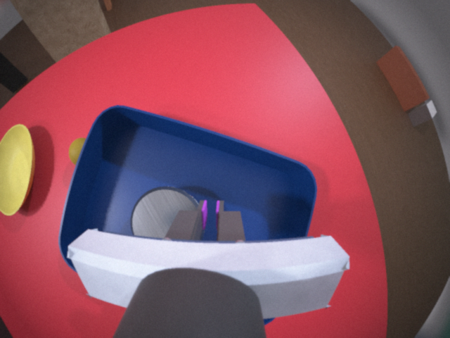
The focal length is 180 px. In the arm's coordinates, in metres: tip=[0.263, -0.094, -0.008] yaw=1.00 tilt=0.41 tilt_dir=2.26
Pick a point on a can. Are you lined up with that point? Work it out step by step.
Can: at (159, 210)
Spot straight below the gripper: (207, 206)
Gap right in the image: about -0.053 m
Gap up in the image: about -0.006 m
Image right, in the arm's axes = (cos(yaw), sin(yaw)) = (cos(1.00), sin(1.00)) = (0.540, 0.841)
Image up, in the arm's axes = (-sin(yaw), cos(yaw)) = (-0.841, 0.540)
Move = gap right * image right + gap up * image up = -0.053 * (0.540, 0.841) + (-0.006) * (-0.841, 0.540) = (-0.024, -0.048) m
Goal = tip + move = (0.263, -0.094) + (-0.024, -0.048) = (0.239, -0.142) m
Distance to move = sqrt((-0.024)^2 + (-0.048)^2) = 0.054 m
Lined up (within 0.02 m)? 0.054 >= 0.02, so no
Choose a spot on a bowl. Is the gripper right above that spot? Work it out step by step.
Bowl: at (20, 168)
Spot straight below the gripper: (207, 206)
Gap right in the image: about -0.360 m
Gap up in the image: about 0.039 m
Image right, in the arm's axes = (cos(yaw), sin(yaw)) = (cos(1.00), sin(1.00)) = (0.540, 0.841)
Image up, in the arm's axes = (-sin(yaw), cos(yaw)) = (-0.841, 0.540)
Move = gap right * image right + gap up * image up = -0.360 * (0.540, 0.841) + 0.039 * (-0.841, 0.540) = (-0.227, -0.282) m
Goal = tip + move = (0.263, -0.094) + (-0.227, -0.282) = (0.036, -0.376) m
Distance to move = sqrt((-0.227)^2 + (-0.282)^2) = 0.362 m
Lined up (within 0.02 m)? 0.362 >= 0.02, so no
